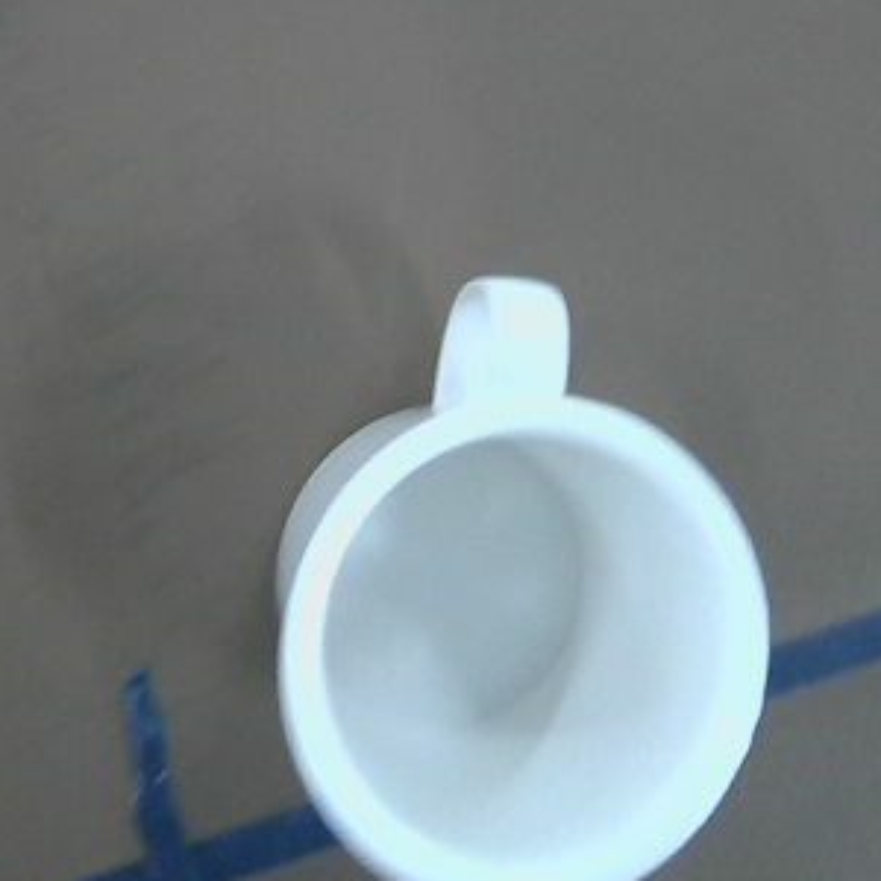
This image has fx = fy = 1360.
Input: Would the cup make it through a 1.4 in-wide passage? Yes or no?
Output: no
